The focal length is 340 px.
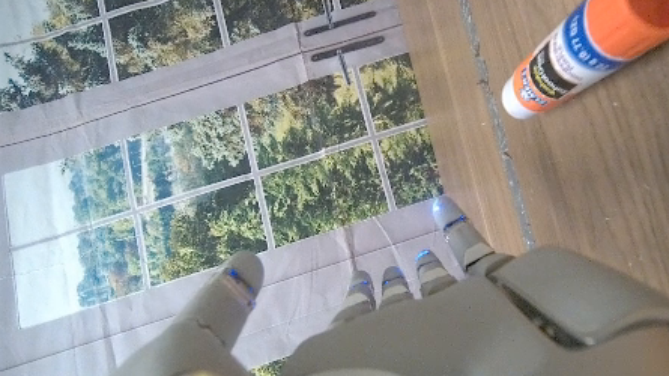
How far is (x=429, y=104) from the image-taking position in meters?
0.480

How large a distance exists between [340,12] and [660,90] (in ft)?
1.789

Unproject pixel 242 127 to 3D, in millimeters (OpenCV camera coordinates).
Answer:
(-143, -88, 580)

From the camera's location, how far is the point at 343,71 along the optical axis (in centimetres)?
57.1

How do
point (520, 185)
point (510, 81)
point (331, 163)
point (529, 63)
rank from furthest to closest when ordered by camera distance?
point (331, 163), point (520, 185), point (510, 81), point (529, 63)

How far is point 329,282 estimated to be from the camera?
19.99 inches

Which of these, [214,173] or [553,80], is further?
[214,173]

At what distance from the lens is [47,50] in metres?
0.668

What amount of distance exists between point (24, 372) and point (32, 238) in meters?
0.182

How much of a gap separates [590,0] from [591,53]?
0.050 ft

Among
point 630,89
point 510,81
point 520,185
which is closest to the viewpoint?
point 630,89

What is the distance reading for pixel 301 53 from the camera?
1.922 ft

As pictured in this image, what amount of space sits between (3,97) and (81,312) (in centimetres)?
36.6

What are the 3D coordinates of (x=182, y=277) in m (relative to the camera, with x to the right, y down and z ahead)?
(-0.226, 0.127, 0.540)

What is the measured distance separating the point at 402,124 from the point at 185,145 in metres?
0.349

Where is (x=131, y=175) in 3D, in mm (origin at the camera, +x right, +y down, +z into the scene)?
(-316, -15, 588)

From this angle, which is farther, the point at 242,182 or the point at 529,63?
the point at 242,182

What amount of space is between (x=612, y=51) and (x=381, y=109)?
17.82 inches

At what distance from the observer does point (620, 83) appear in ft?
0.419

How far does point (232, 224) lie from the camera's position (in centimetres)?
54.7

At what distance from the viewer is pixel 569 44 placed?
117 mm

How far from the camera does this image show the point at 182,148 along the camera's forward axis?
586 mm

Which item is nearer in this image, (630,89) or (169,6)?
(630,89)
